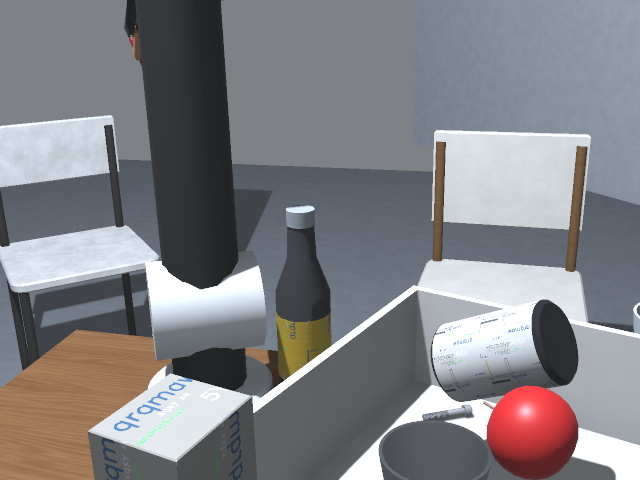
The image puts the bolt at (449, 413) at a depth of thirty-one inches.
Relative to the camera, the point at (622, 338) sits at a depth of twenty-eight inches.
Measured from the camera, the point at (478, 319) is twenty-five inches away.
